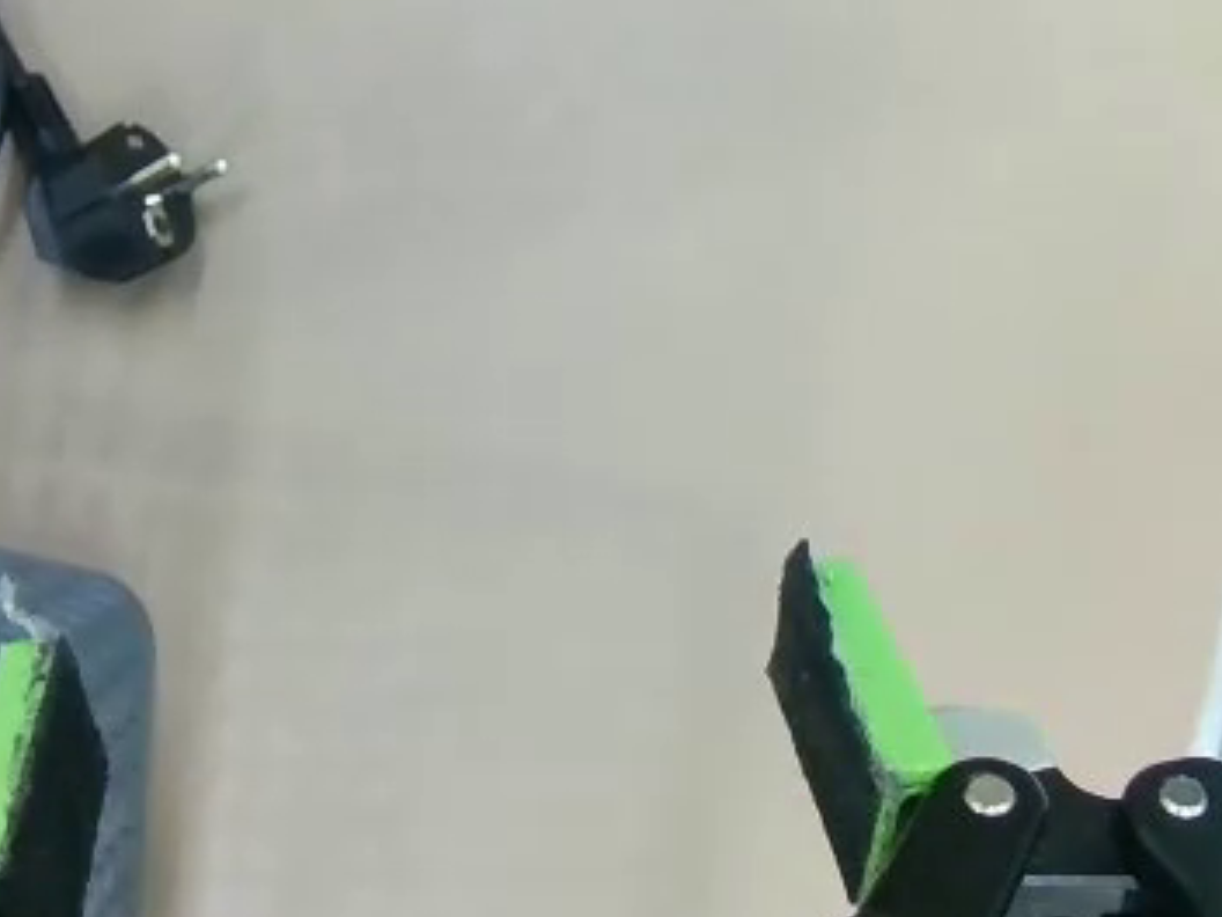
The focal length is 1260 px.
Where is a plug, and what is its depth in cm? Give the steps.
Location: (109, 196)
Edges: (59, 267), (125, 125)
Span in pixels = sqrt((125 - 59)**2 + (267 - 125)**2) = 157 px
Physical span ~ 3.9 cm
Depth = focal length * physical span / span in pixels = 1260 * 3.9 / 157 = 31.3 cm
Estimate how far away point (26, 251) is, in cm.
33.5
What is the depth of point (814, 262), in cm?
31.7
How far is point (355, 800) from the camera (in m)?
0.329
